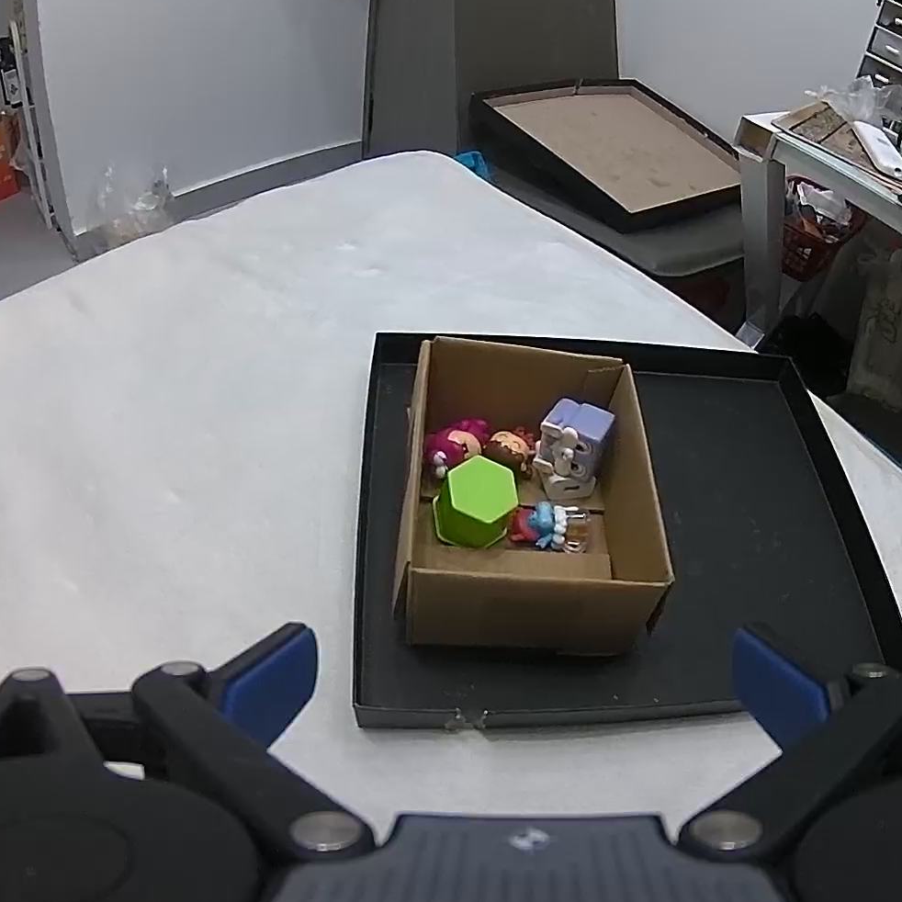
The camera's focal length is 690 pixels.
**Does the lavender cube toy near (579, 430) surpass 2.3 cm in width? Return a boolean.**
true

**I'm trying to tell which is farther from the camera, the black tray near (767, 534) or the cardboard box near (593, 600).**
The black tray lies farther out.

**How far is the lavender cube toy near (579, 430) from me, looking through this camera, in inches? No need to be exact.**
Roughly 18 in.

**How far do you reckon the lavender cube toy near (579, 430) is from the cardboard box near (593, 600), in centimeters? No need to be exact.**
About 14 cm, straight-line.

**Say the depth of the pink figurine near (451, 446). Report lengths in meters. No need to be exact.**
Somewhere near 0.48 m.

